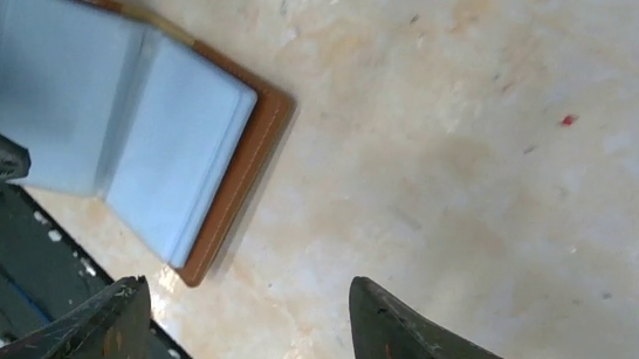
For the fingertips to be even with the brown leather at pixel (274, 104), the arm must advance 9.0 cm.
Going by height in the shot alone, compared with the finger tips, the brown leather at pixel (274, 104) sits higher.
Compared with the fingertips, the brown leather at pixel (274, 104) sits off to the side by 1.1 cm to the right.
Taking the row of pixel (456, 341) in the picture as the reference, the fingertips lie above it.
